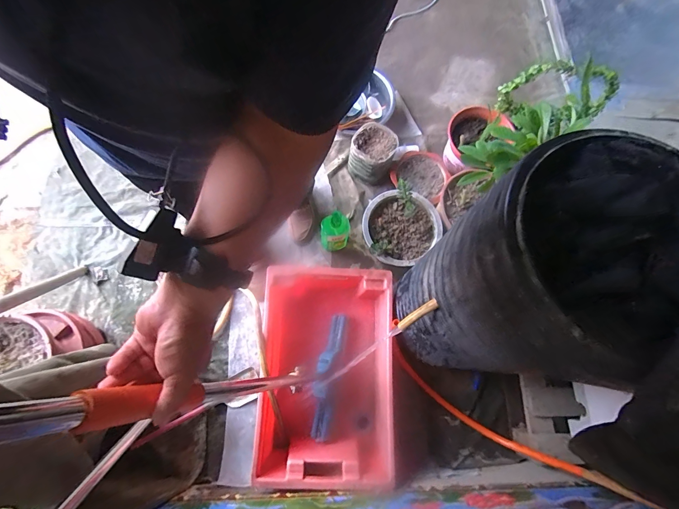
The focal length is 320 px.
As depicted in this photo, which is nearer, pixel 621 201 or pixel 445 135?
pixel 621 201

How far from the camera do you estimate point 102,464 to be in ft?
1.835

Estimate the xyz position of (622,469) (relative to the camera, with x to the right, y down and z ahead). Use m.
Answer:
(0.285, 0.217, 0.323)

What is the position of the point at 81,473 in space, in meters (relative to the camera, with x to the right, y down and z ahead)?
(-0.542, 0.461, 0.674)

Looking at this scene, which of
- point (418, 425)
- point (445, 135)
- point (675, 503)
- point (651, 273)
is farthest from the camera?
point (445, 135)

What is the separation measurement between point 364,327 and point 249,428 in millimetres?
485

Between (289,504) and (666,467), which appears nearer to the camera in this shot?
(666,467)

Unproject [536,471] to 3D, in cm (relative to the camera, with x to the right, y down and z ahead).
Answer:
(56.3, 62.1, 91.5)

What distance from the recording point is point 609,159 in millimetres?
412

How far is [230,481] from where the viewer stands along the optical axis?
3.067 ft

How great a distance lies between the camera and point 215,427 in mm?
1020

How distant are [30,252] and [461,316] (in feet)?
4.640

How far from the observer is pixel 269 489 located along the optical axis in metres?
0.839

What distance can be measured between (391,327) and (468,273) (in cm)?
49.9

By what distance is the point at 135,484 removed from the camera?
871 millimetres

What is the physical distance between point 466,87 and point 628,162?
1.213 metres

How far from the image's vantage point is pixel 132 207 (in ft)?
3.873

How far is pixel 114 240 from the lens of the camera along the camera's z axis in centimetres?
115.9

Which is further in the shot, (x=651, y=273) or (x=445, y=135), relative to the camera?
(x=445, y=135)

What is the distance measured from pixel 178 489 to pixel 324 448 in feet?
1.285

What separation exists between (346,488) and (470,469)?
38.1 centimetres

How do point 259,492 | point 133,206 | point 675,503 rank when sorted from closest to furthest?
point 675,503, point 259,492, point 133,206

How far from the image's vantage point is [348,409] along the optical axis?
985 mm
